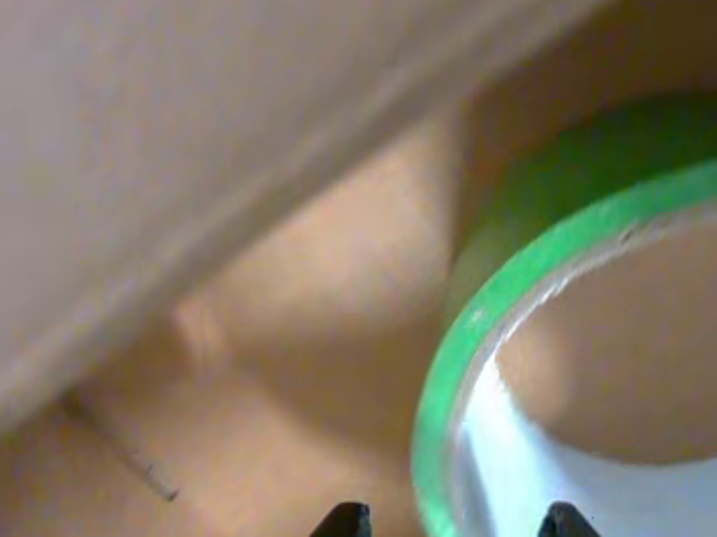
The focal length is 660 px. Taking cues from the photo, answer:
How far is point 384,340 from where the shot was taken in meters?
0.148

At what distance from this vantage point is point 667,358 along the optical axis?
0.431ft

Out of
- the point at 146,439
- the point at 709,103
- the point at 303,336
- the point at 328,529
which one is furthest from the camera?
the point at 146,439

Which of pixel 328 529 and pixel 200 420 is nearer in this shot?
pixel 328 529

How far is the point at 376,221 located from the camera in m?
0.137

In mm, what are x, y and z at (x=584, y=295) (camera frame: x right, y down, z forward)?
(47, 6, 131)

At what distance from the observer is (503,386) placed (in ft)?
0.470

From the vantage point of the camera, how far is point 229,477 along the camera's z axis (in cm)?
17.6

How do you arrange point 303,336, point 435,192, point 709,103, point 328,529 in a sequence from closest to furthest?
point 328,529, point 709,103, point 435,192, point 303,336

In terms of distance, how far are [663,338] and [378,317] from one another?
62 millimetres

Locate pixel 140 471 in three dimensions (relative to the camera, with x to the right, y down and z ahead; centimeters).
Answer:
(-5.7, 5.4, 18.2)

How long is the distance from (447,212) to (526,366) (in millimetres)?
39

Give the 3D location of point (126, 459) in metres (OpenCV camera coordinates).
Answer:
(-0.060, 0.051, 0.182)

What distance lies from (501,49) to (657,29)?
27 millimetres

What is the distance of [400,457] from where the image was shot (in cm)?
16.0

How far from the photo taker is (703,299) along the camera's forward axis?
0.409 feet

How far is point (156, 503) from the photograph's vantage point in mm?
183

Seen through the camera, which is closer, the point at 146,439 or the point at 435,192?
the point at 435,192

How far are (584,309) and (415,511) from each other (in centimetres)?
7.2

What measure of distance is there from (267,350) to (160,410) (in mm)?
36

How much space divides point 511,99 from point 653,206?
54 millimetres

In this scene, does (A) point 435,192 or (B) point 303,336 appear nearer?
(A) point 435,192

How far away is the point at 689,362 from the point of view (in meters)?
0.131
